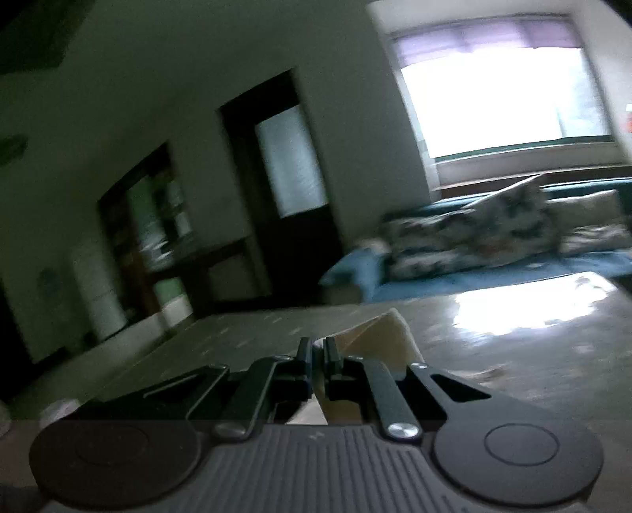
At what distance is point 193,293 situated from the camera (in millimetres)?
3052

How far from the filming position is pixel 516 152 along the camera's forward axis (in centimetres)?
187.6

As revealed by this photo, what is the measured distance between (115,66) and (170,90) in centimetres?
70.4

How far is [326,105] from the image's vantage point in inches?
76.13

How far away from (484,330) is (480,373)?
116 mm

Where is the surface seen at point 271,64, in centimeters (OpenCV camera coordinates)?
(-37.1, -173.7, 195.8)

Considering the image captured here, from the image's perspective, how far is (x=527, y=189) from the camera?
1.385m

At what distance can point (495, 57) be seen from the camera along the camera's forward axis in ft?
5.556

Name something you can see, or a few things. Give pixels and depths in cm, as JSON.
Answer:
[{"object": "blue sofa", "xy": [434, 276], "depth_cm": 159.0}, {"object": "dark door", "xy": [284, 177], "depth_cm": 264.2}]

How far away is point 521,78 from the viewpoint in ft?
5.445

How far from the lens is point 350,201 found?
210.8 centimetres

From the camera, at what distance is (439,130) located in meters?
2.235

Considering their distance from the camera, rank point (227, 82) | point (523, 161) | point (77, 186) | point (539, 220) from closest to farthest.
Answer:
1. point (539, 220)
2. point (523, 161)
3. point (227, 82)
4. point (77, 186)

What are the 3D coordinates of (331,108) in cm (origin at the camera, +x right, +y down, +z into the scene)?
(10.7, -122.1, 192.8)

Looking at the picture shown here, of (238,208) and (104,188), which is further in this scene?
(104,188)

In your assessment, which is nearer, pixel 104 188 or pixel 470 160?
pixel 470 160

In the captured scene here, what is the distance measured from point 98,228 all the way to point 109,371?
6.678ft

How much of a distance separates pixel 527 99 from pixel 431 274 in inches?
76.50
